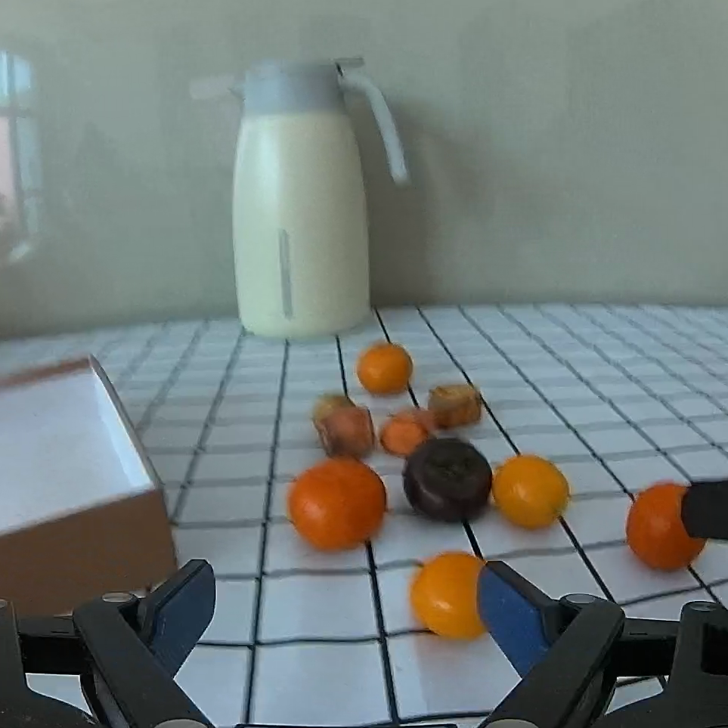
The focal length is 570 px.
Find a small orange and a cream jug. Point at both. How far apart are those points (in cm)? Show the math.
Small orange: at (383, 368), depth ≈ 38.8 cm
Cream jug: at (300, 215), depth ≈ 47.5 cm
Difference across the image ≈ 16.3 cm
Depth difference = 47.5 − 38.8 = 8.7 cm
Distance = √(difference across the image² + depth difference²) = √(16.3² + 8.7²) = 18.5 cm
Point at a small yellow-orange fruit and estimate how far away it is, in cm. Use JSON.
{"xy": [446, 595], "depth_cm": 18.5}
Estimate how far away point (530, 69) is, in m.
0.539
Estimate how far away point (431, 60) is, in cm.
53.4
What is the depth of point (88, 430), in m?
0.352
